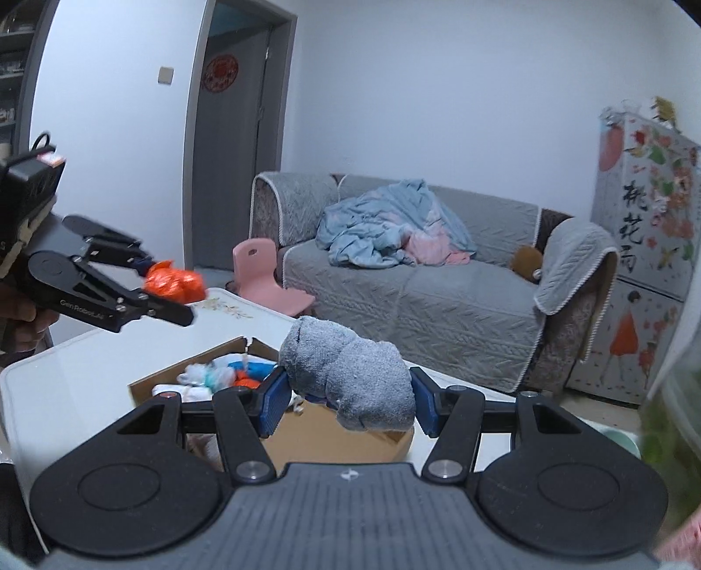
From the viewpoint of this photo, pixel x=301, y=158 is 196 centimeters away.
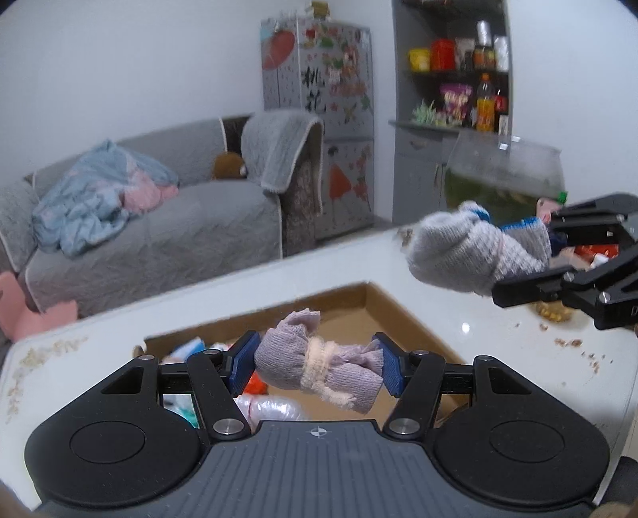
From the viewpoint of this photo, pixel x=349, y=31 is 115 centimeters away.
